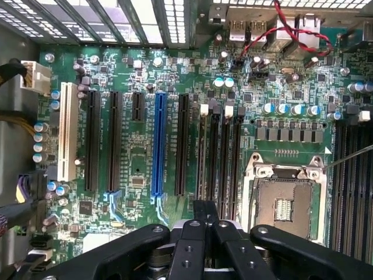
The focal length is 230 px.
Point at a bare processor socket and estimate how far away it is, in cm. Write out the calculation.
Pixel: (286, 201)
Opposite edges: (243, 194), (325, 199)
Size in the image = sqrt((325 - 243)^2 + (199 - 194)^2) = 82 px
Actual size ≈ 7.6 cm
Distance from the camera = focal length * actual size / size in the image = 230 * 7.6 / 82 = 21.3 cm
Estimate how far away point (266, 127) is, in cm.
20.9
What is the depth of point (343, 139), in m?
0.20
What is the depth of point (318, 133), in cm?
20.3
